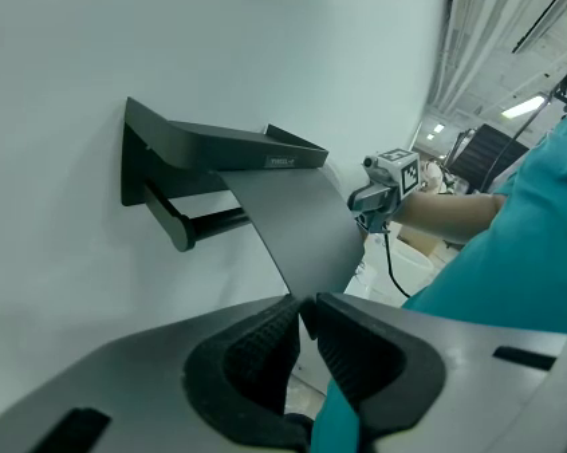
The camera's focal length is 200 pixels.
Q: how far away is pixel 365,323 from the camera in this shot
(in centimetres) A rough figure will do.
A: Maybe 7 cm.
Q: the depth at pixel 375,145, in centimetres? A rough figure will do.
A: Its depth is about 94 cm.
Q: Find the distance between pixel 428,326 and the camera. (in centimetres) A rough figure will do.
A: Its depth is about 6 cm.
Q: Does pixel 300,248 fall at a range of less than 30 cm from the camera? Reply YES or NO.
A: YES.
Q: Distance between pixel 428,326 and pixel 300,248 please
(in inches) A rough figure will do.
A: 3 in
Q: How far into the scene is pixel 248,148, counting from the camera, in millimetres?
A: Pixel 248,148 sits about 130 mm away.
